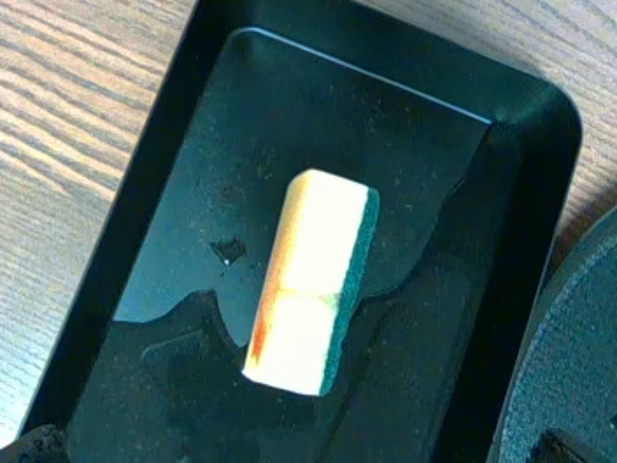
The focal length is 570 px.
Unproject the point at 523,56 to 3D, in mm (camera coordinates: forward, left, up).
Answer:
(323, -120, 97)

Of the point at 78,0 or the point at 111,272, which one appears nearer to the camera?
the point at 111,272

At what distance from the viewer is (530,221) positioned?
0.28m

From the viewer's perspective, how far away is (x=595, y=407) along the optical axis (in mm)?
293

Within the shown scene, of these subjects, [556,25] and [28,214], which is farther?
[556,25]

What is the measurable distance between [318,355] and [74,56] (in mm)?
197

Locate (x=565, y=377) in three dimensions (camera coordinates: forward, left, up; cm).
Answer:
(29.3, -13.3, -7.6)

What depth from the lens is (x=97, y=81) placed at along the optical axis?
0.29 metres

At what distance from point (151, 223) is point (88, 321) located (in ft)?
0.18

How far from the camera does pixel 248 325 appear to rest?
0.28 meters

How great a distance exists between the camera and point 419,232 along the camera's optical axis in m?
0.30

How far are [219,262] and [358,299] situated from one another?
2.82 inches

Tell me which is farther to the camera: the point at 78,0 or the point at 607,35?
the point at 607,35

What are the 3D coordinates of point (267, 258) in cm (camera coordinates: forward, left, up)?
(28.4, 2.1, -1.4)

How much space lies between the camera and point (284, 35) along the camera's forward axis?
0.990ft

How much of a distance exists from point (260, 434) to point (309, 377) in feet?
0.23

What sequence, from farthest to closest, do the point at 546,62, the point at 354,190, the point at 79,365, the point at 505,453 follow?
the point at 546,62, the point at 505,453, the point at 79,365, the point at 354,190

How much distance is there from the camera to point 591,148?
320 millimetres

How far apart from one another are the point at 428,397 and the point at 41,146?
9.06 inches

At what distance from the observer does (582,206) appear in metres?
0.31

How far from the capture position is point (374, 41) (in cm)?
28.7

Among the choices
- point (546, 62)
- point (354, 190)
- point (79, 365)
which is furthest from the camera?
point (546, 62)

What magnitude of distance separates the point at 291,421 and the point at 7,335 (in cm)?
14.1
